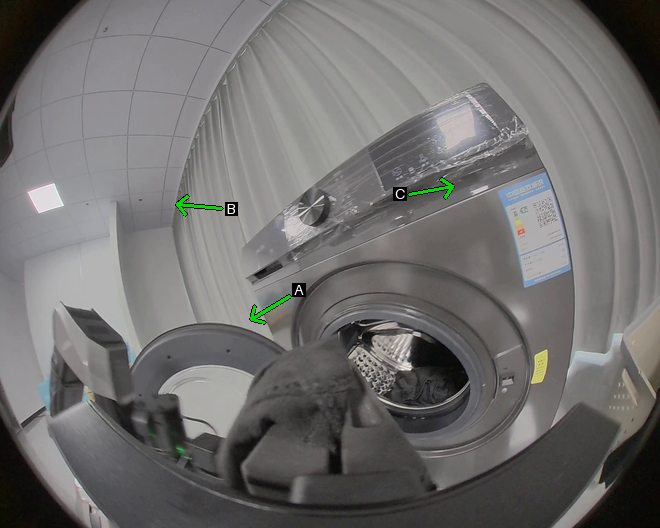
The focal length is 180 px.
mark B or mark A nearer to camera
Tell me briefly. That's mark A.
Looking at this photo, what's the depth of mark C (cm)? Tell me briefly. It's 16.2cm away.
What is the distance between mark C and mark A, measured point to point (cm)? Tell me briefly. ~148.7cm
